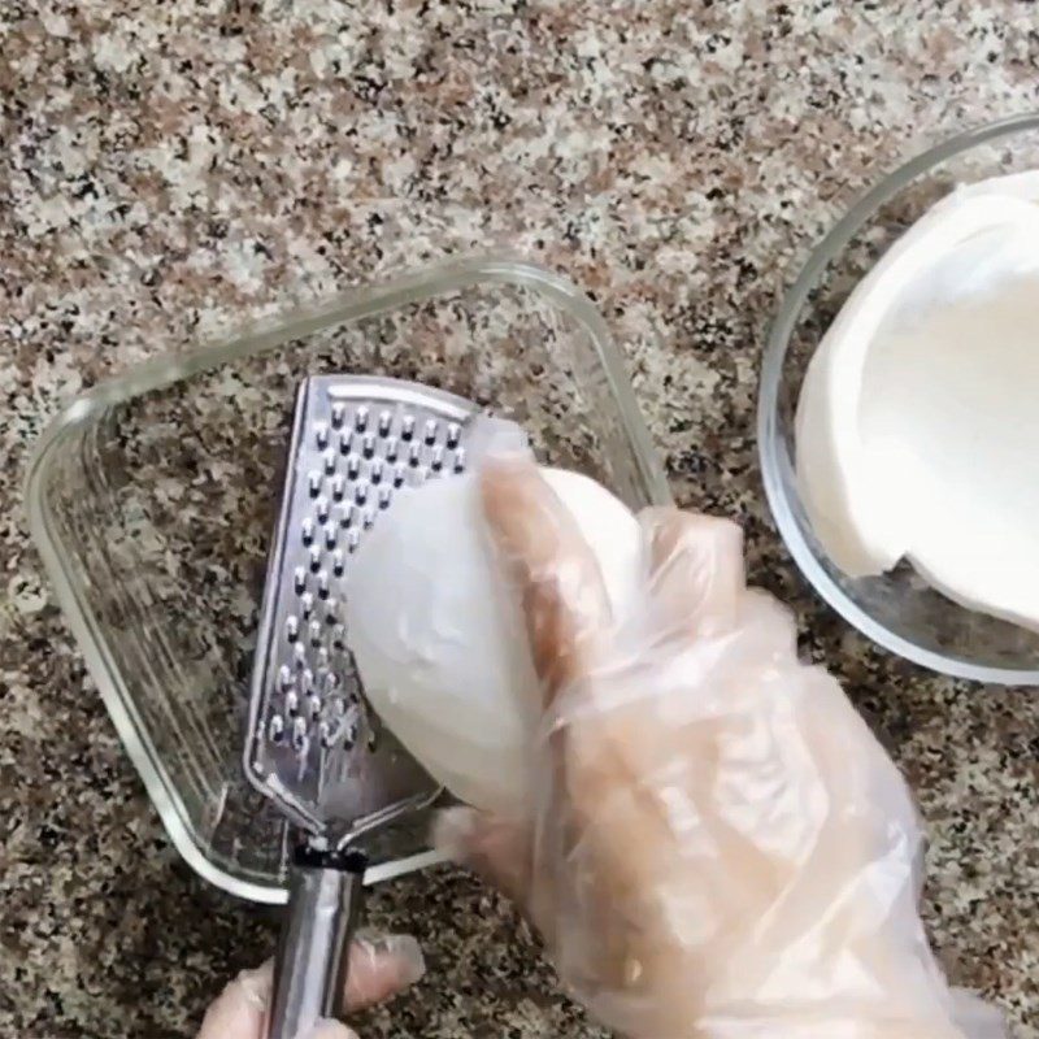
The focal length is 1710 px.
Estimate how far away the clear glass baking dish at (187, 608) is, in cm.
67.5
